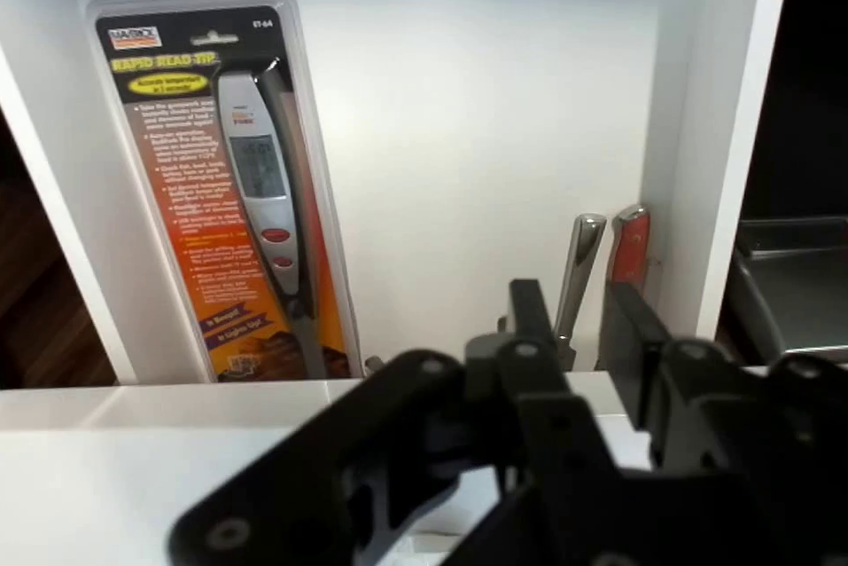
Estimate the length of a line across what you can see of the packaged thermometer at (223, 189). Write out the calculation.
True size ≈ 12.2 cm
Opposite edges: (152, 204), (325, 170)
Apparent size = √((325 - 152)² + (204 - 170)²) = 176 px
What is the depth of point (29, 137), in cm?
35.3
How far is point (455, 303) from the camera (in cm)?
50.8
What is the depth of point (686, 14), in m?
0.39
